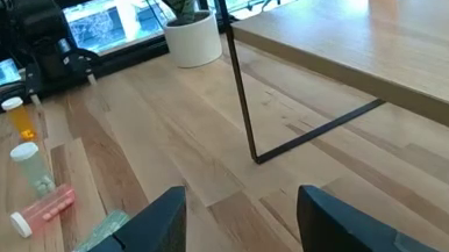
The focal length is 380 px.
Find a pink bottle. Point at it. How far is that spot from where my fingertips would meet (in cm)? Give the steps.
Where the fingertips would meet: pixel (249, 201), depth ≈ 10.9 cm
Pink bottle: pixel (33, 217), depth ≈ 37.1 cm
Forward = object depth − fingertip depth = 37.1 − 10.9 = 26.2 cm
Right of the fingertips ≈ -18.8 cm
Down from the fingertips ≈ 6.1 cm
Distance = √(forward² + right² + down²) = √(26.2² + (-18.8)² + 6.1²) = 32.8 cm
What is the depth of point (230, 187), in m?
0.368
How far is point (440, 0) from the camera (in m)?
0.269
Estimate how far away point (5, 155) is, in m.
0.538
